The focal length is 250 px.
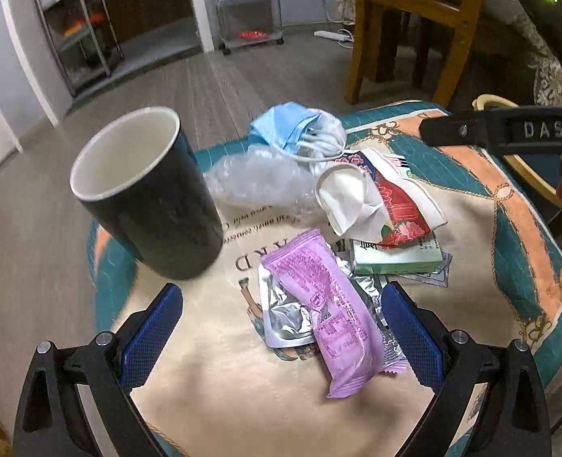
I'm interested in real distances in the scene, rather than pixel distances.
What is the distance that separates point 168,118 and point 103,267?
0.167m

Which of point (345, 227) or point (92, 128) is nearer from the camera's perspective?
point (345, 227)

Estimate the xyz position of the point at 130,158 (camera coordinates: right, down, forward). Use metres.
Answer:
(-0.111, -0.050, 0.153)

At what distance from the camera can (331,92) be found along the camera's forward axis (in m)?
0.766

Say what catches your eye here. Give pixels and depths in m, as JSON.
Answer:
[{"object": "purple wrapper", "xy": [330, 318], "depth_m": 0.143}, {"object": "silver foil pack", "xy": [285, 318], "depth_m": 0.166}, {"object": "green box", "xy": [399, 261], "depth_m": 0.161}, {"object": "patterned cloth", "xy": [488, 212], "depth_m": 0.205}]

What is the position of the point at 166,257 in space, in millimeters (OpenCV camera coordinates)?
(-81, 21, 162)

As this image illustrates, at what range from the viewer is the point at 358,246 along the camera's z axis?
16.8 cm

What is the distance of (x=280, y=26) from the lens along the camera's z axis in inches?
42.55

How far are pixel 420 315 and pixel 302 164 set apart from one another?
149 millimetres

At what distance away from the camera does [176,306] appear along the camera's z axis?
0.104 m

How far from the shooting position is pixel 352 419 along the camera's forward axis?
13.1cm

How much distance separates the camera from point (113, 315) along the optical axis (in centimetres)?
17.6

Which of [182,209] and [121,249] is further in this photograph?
[121,249]

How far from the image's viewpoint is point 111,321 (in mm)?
173

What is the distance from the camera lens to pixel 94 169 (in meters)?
0.131

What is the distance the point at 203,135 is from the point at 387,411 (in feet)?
2.453

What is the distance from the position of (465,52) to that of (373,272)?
49.2 centimetres
